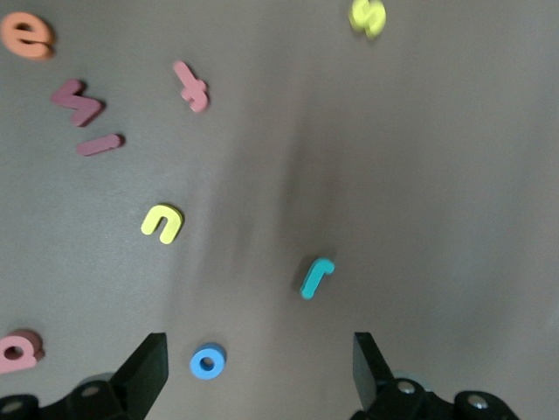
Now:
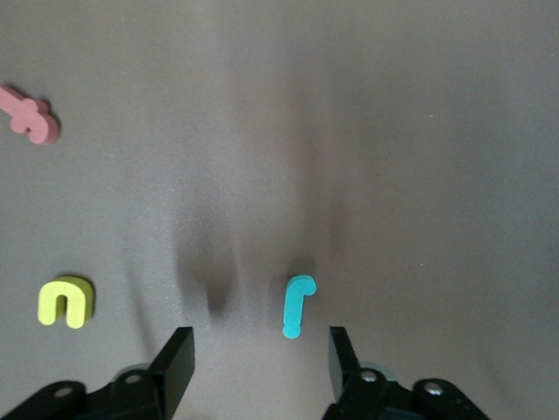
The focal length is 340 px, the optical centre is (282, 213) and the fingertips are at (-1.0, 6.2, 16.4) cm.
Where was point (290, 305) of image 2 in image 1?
[312, 276]
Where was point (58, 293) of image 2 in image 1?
[163, 215]
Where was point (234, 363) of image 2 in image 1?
[257, 307]
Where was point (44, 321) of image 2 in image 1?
[144, 231]
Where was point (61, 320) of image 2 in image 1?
[156, 234]
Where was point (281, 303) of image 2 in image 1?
[305, 273]
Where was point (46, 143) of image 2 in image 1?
[200, 112]
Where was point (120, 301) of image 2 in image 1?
[198, 235]
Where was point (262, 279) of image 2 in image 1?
[297, 253]
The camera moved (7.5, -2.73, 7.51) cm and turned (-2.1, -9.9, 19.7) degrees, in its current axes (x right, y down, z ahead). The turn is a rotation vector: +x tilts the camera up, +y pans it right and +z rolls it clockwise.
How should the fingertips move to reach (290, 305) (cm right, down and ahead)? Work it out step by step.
Match in image 1: (312, 276)
Lens distortion: small
With the camera's turn undone = (312, 276) rotated by (2.1, 9.9, -19.7) degrees = (389, 241)
Shift in x = 389 − 290 = 99 px
Pixels from centre = 389 − 282 = 107 px
Depth = (focal length × move right − pixels from centre × move ahead) ÷ shift = (340 × 7.5 − 107 × 7.51) ÷ 99 = (2550 − 803.57) ÷ 99 = 1746.43 ÷ 99 = 17.6 cm
Right of the camera = (x − centre x) × depth ÷ focal length = (290 − 282) × 17.6 ÷ 340 = 0.4 cm
Down from the camera = (y − centre y) × depth ÷ focal length = (305 − 213) × 17.6 ÷ 340 = 4.8 cm
From the fingertips = (right, down, depth) − fingertips = (0.4, 4.8, 17.6) − (-1.0, 6.2, 16.4) = (1.4, -1.4, 1.2) cm
If I closed now, would that point be between the fingertips? maybe
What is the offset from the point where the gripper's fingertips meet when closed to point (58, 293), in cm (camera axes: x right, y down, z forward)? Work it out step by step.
Match in image 1: (163, 215)
Lens distortion: small
With the camera's turn undone = (163, 215) rotated by (2.1, 9.9, -19.7) degrees = (230, 231)
Shift in x = 230 − 58 = 172 px
Pixels from centre = 230 − 282 = -52 px
Depth = (focal length × move right − pixels from centre × move ahead) ÷ shift = (340 × 7.5 − (-52) × 7.51) ÷ 172 = (2550 − (-390.52)) ÷ 172 = 2940.52 ÷ 172 = 17.1 cm
Right of the camera ≈ -11.4 cm
Down from the camera ≈ 4.1 cm
From the fingertips = (right, down, depth) − fingertips = (-11.4, 4.1, 17.1) − (-1.0, 6.2, 16.4) = (-10.4, -2.1, 0.7) cm
If I closed now, would that point be between the fingertips? no
